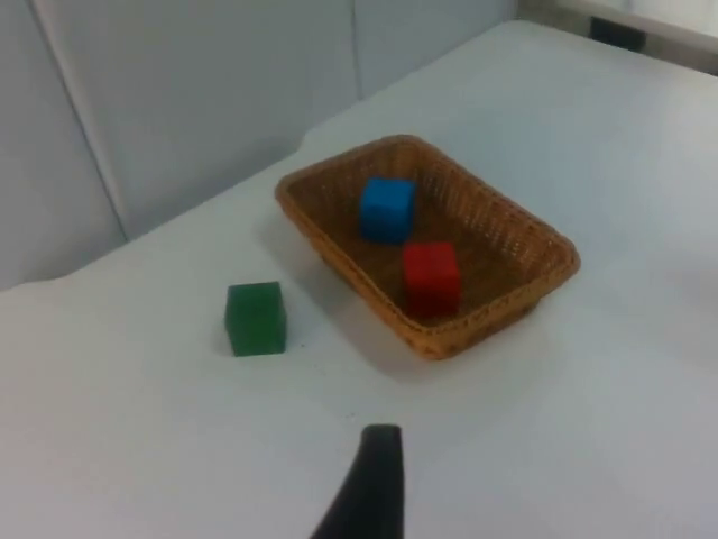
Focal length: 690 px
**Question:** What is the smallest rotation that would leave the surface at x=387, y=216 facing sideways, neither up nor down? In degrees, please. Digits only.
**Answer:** 1

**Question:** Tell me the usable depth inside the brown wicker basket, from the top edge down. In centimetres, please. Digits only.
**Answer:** 6

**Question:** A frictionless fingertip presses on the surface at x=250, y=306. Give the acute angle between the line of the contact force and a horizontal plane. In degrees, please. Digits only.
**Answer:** 89

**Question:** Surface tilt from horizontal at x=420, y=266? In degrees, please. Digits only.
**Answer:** 1

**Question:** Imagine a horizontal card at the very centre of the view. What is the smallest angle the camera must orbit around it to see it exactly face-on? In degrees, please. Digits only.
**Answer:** 49

